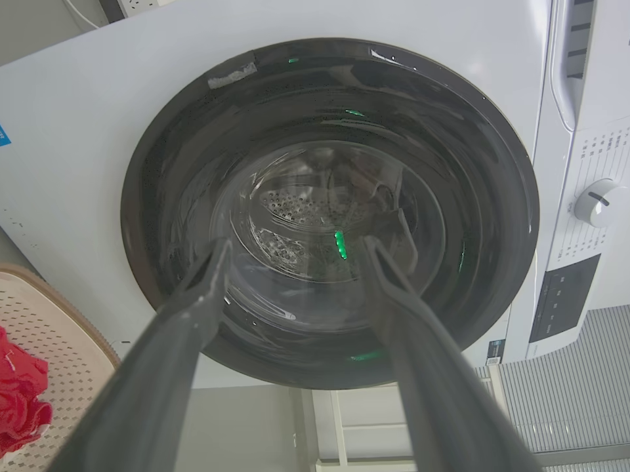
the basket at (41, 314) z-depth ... 41.3 centimeters
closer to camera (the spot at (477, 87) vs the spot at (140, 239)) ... the spot at (477, 87)
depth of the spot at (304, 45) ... 28.2 centimeters
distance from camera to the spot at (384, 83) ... 29.9 centimeters
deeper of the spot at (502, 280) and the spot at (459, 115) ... the spot at (502, 280)
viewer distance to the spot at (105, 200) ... 41.1 centimeters
